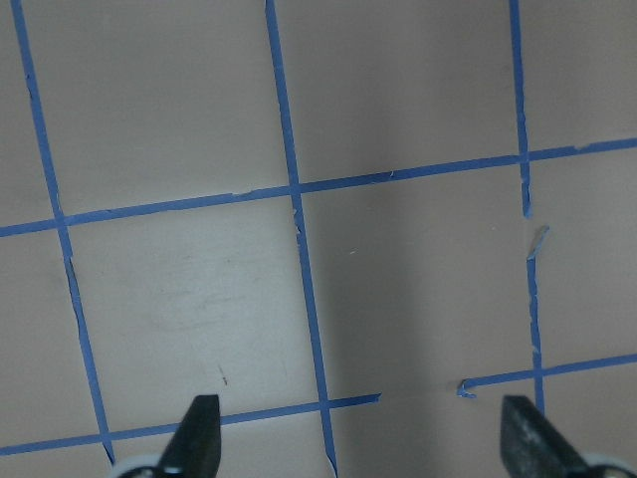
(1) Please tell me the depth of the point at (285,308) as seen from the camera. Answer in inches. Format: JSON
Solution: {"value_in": 19.6}
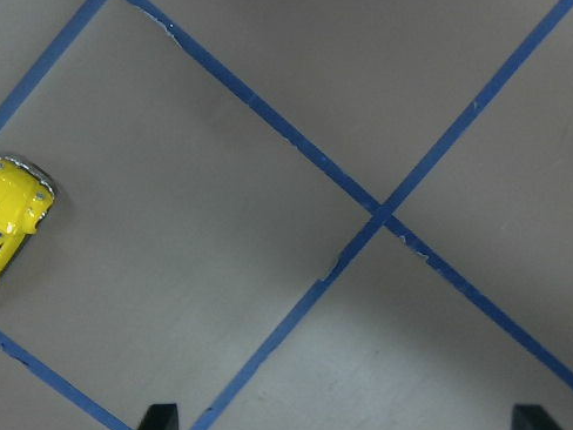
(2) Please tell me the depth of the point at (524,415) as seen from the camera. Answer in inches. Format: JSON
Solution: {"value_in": 5.3}
